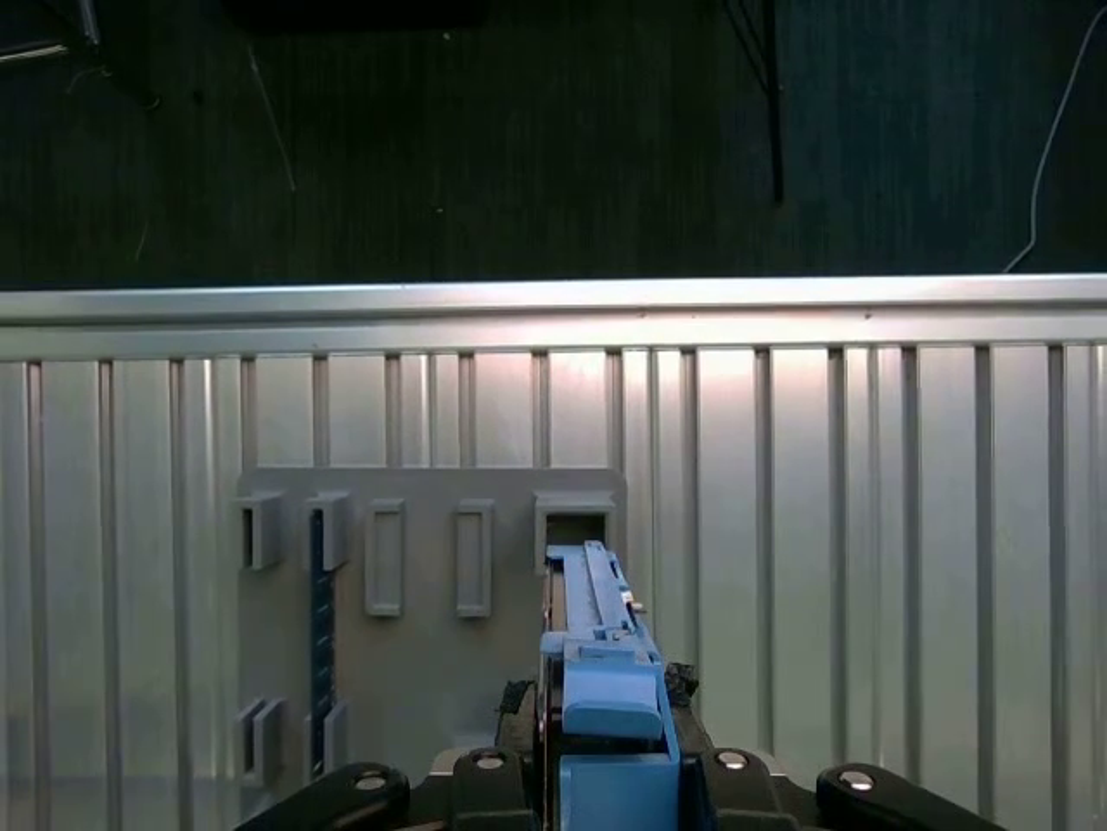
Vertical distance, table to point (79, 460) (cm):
0.0
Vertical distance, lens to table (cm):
36.7
